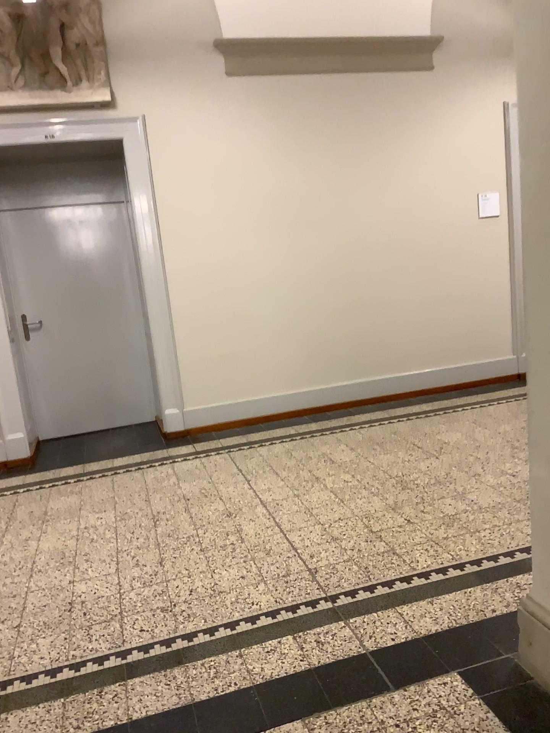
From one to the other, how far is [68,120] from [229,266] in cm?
158

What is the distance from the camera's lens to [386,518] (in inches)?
120

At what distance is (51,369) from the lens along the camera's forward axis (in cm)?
495

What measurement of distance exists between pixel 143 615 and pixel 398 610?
0.99 meters

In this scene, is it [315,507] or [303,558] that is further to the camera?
[315,507]

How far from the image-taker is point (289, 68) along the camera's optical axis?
482 centimetres

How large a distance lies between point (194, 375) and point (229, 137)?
1.91 meters

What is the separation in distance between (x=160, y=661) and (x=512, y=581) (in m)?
1.37

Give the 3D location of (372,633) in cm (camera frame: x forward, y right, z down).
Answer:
(215, 35, 97)

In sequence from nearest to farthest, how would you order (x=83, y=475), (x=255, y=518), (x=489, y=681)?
(x=489, y=681), (x=255, y=518), (x=83, y=475)

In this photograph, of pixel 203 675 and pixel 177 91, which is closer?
pixel 203 675

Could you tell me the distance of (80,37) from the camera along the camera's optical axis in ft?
14.3

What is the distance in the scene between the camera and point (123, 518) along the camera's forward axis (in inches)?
133

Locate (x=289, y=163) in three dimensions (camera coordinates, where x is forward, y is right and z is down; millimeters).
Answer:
(4977, 127, -1593)

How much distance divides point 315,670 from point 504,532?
4.03 ft

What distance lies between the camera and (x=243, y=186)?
4902mm

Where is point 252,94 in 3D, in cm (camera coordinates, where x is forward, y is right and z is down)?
(482, -17, -209)

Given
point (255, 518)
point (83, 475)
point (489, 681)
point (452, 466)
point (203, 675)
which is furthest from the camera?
point (83, 475)

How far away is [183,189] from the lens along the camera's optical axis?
4.77 meters

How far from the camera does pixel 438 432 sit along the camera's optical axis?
4.32m

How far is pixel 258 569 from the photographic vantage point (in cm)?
267

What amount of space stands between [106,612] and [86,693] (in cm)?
46
